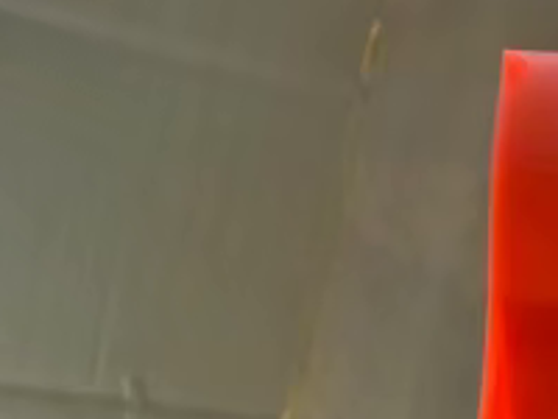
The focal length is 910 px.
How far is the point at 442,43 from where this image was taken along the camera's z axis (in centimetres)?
79.7

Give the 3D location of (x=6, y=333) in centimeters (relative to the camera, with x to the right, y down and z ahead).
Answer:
(-27.8, 13.3, 101.8)

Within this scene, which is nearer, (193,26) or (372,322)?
(372,322)

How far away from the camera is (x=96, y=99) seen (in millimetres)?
1003

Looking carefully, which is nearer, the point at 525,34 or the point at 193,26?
the point at 525,34

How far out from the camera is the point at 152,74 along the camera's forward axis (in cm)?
100.8

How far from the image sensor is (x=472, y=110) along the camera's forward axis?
0.688 metres

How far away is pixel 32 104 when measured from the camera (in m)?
0.996

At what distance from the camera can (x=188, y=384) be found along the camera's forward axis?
3.449ft

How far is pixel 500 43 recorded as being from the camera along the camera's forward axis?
0.656 meters

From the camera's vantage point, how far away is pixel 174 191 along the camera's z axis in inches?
40.30

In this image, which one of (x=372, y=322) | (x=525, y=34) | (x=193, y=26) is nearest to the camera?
(x=525, y=34)

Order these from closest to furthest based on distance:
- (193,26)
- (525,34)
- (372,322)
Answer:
1. (525,34)
2. (372,322)
3. (193,26)

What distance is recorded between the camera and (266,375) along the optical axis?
1.061 meters

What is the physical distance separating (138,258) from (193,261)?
0.190ft

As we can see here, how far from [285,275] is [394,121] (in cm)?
24.9

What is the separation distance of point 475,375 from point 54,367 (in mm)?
579

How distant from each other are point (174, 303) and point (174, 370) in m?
0.077

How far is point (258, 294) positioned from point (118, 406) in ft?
0.643

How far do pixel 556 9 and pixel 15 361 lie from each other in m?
0.700

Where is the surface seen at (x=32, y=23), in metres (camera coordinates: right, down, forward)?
(-0.235, -0.180, 0.988)

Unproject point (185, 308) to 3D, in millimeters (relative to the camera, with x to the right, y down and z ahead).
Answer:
(-98, 111, 1039)
